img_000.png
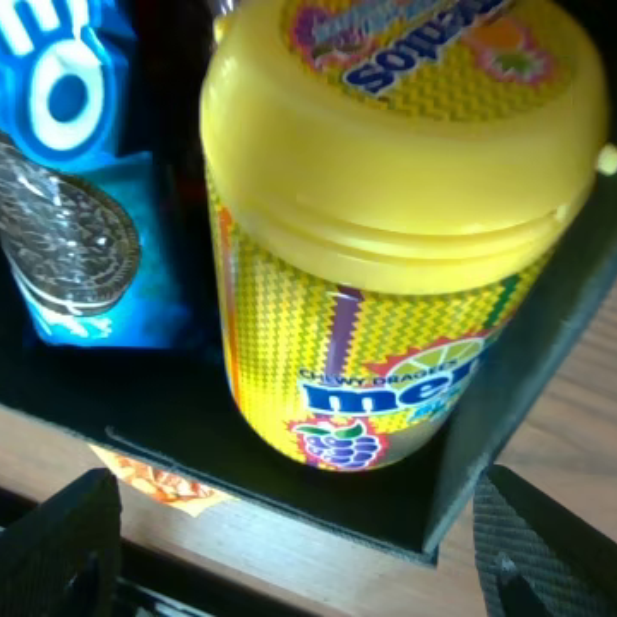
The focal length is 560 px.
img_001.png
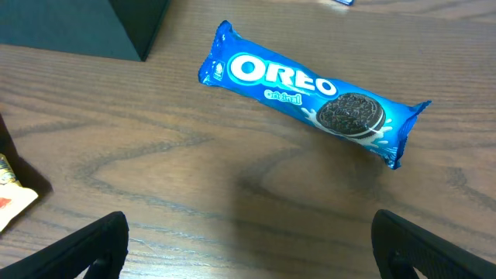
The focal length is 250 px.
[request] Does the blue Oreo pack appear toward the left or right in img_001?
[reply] right
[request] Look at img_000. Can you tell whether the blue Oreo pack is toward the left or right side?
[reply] left
